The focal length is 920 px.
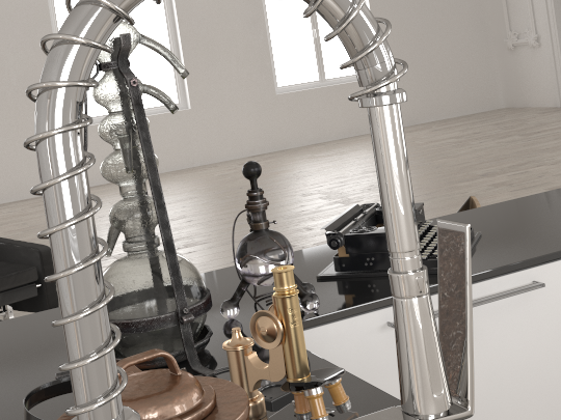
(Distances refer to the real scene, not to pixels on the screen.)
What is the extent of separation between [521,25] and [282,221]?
804 centimetres

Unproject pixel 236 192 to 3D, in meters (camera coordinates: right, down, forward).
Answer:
(-0.48, -0.19, 9.96)

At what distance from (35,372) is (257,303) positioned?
1.48ft

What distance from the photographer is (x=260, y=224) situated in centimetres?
186

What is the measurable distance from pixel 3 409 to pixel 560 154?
8.52m

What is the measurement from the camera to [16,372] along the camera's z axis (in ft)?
5.74

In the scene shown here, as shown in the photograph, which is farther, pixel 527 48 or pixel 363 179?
pixel 527 48

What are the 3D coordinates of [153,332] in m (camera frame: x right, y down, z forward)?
(-0.22, 0.21, 1.61)

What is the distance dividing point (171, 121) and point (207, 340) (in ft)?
37.2

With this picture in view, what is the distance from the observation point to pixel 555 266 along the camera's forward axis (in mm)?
2068

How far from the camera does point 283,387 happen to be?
100 cm

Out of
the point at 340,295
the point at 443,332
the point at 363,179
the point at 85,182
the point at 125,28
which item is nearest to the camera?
the point at 85,182

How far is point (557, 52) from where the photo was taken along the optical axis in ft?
45.0

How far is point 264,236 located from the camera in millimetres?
1847

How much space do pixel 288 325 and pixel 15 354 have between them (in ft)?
3.45

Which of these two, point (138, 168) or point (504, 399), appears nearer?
point (138, 168)

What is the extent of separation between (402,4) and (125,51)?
13.1 meters

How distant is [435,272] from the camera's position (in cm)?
202

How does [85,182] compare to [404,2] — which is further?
[404,2]

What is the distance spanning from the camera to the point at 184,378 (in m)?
0.80

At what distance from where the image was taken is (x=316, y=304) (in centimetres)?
185

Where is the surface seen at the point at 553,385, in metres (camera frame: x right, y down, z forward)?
(0.59, 0.37, 2.09)

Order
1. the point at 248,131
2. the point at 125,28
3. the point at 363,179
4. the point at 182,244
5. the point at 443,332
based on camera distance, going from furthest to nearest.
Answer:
the point at 248,131
the point at 363,179
the point at 182,244
the point at 125,28
the point at 443,332
